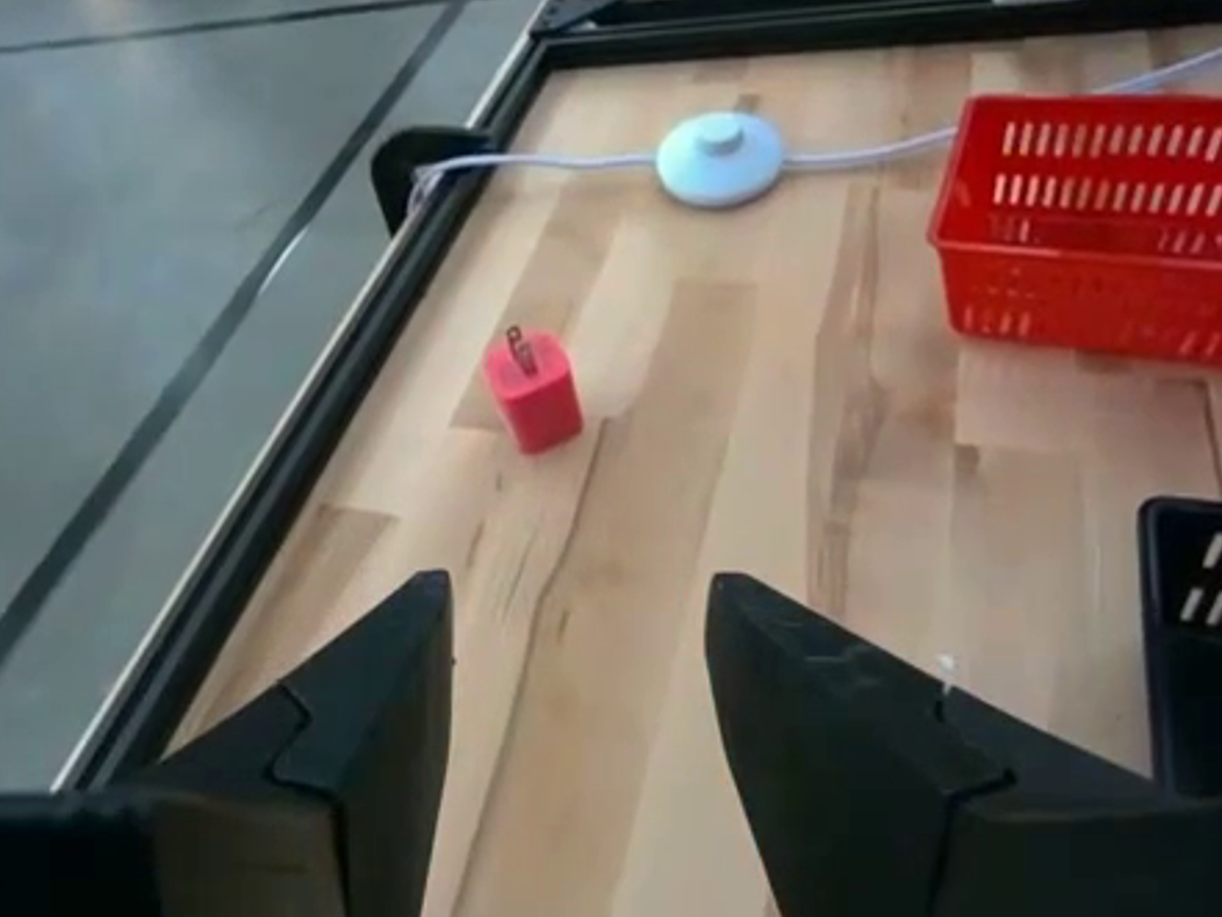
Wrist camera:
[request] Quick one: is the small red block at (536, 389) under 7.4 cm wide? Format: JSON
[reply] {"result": true}
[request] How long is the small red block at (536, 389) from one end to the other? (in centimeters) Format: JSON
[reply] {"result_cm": 5.5}
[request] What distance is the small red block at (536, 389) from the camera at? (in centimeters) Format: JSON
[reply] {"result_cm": 38.2}
